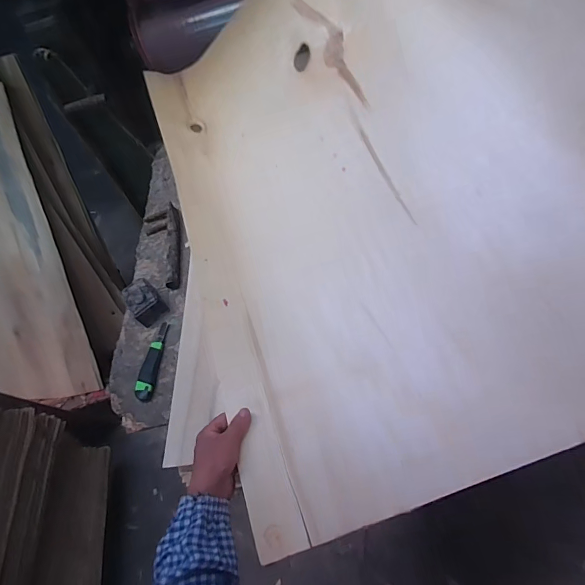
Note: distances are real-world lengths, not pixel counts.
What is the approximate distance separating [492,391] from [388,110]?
507 mm

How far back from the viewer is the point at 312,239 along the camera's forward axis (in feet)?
2.368

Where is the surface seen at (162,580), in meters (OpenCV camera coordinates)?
(-0.133, 0.296, 0.387)

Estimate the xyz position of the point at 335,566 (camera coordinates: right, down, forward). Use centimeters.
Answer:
(13.7, 86.6, 118.6)

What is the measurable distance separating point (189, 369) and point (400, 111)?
1.949 feet

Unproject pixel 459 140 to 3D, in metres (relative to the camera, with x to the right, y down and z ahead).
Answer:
(0.261, -0.237, 0.618)

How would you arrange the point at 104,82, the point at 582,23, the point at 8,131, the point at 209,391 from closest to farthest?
the point at 582,23 < the point at 209,391 < the point at 104,82 < the point at 8,131

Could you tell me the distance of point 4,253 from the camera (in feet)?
4.749

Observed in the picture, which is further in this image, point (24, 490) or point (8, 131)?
point (8, 131)

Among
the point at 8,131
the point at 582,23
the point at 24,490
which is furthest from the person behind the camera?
the point at 8,131

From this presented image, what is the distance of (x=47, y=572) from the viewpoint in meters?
1.017

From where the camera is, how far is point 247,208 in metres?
0.781

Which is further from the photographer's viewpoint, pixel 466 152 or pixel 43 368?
pixel 43 368

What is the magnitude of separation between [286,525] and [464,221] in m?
0.499

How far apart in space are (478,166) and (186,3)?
1.199 metres

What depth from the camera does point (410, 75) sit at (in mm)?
685

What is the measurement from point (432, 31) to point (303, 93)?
0.282 meters

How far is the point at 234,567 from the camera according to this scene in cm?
42.2

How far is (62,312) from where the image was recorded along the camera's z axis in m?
1.496

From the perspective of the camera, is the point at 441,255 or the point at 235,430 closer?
the point at 235,430

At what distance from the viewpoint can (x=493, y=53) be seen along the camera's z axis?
0.591 m

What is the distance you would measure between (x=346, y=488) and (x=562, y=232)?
0.448m

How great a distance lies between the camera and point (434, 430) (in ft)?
1.757
